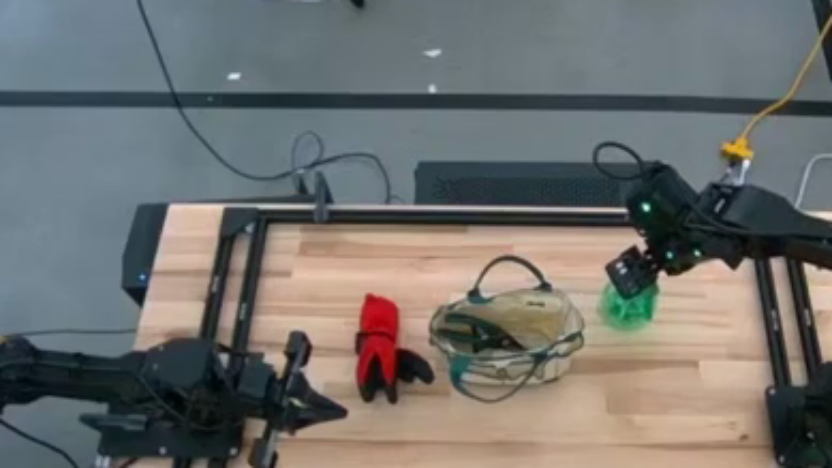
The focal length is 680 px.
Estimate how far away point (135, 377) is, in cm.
85.6
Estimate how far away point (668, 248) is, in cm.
87.8
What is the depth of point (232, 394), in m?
0.848
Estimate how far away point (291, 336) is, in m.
0.877
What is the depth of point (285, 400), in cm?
87.2
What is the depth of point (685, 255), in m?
0.851
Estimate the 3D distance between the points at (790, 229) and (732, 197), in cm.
7.4
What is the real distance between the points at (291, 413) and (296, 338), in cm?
9.7
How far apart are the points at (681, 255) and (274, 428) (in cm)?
55.6
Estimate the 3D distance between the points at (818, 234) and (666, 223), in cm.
17.1
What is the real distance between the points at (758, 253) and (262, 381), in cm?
58.8
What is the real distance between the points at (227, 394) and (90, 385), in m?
0.184
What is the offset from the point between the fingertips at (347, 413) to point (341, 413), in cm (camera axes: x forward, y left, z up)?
-0.7, 0.7, 0.1
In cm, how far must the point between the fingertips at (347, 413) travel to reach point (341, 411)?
1.0
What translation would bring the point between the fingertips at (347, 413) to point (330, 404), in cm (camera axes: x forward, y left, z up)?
-0.5, 2.1, 1.2
